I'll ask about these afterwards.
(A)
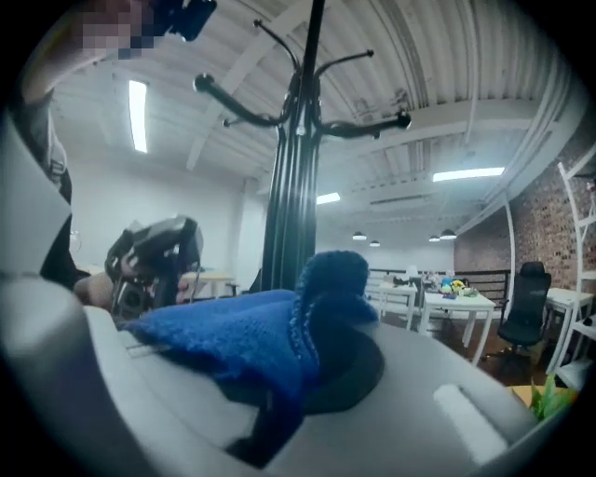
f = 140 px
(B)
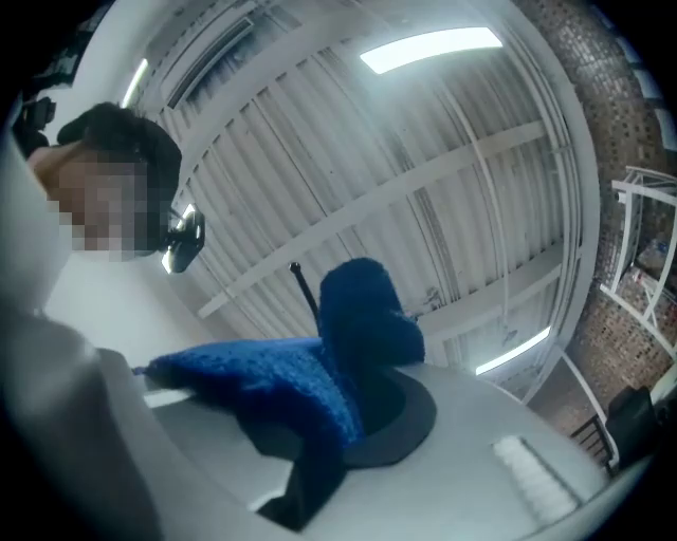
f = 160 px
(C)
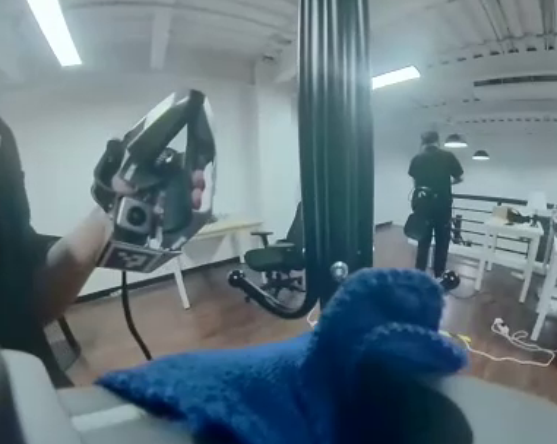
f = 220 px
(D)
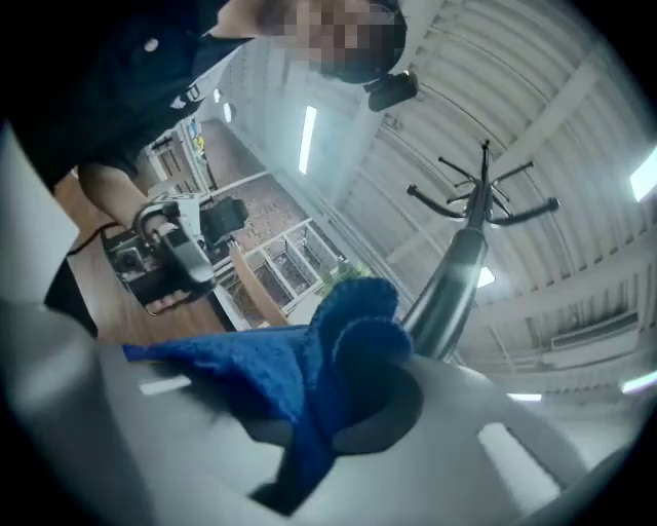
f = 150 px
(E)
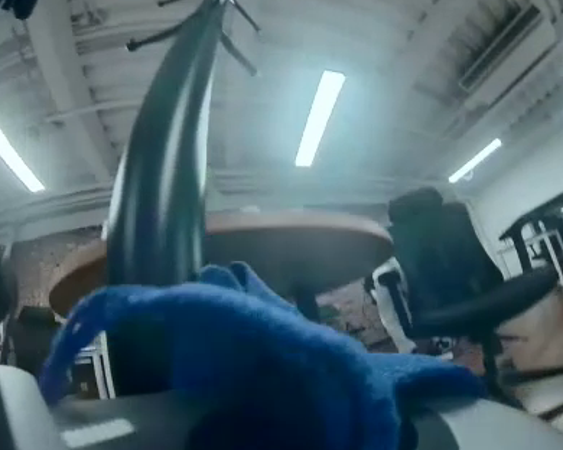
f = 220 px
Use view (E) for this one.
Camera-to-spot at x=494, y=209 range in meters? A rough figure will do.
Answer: 3.5 meters
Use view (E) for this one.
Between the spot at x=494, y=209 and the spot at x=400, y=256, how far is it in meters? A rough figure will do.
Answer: 4.7 meters
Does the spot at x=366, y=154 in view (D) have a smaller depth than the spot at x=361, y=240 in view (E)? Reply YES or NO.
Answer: NO
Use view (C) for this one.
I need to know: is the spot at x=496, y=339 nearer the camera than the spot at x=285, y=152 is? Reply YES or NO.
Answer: YES
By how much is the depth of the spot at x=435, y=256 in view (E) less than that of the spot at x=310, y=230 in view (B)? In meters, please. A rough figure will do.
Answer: 0.4 meters
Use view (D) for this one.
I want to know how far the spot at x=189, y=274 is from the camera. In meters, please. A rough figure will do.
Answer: 0.1 meters
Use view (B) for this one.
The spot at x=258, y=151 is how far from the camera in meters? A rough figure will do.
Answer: 1.3 meters
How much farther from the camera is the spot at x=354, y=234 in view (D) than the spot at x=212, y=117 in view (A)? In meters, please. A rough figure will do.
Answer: 1.7 meters
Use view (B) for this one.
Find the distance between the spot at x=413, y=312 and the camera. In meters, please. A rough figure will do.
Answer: 1.9 meters
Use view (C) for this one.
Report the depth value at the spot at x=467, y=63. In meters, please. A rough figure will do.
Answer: 2.1 meters
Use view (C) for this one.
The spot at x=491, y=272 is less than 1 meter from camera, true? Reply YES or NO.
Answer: NO
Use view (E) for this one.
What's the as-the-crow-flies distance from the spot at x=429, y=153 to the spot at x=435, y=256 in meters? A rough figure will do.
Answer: 3.3 meters
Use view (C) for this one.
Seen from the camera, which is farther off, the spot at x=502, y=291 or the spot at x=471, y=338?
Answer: The spot at x=502, y=291
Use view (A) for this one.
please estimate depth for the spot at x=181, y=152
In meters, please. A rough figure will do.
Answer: 2.1 meters
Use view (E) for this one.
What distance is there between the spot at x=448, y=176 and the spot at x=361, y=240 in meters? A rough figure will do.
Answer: 5.2 meters
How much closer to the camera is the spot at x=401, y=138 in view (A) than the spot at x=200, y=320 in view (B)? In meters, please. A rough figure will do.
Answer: 0.9 meters
